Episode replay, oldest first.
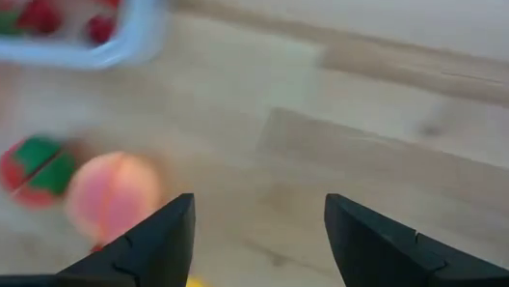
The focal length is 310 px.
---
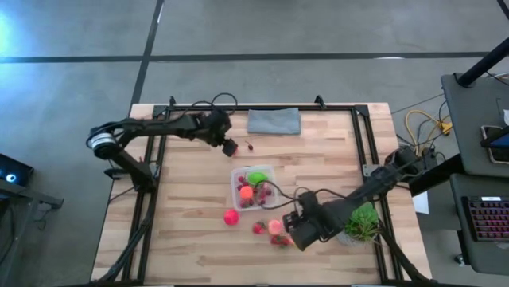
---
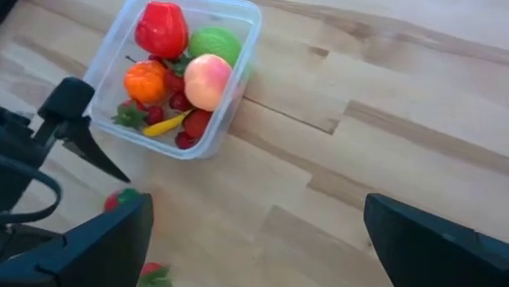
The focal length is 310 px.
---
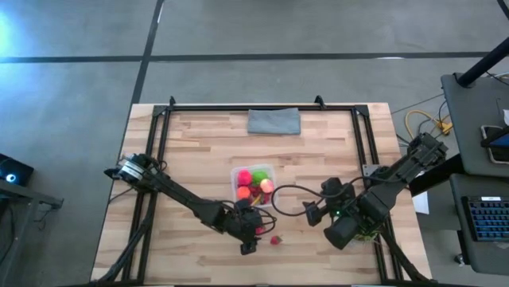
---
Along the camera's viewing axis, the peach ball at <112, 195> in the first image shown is 0.164 m out.
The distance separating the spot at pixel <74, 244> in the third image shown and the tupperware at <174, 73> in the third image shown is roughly 0.308 m.
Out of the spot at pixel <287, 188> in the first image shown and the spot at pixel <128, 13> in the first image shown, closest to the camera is the spot at pixel <128, 13> in the first image shown.
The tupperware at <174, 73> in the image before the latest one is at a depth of 0.351 m.
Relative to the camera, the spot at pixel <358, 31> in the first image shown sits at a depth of 0.196 m.
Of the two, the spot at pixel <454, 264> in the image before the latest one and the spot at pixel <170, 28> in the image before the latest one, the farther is the spot at pixel <170, 28> in the image before the latest one.
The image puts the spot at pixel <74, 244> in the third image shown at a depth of 0.065 m.
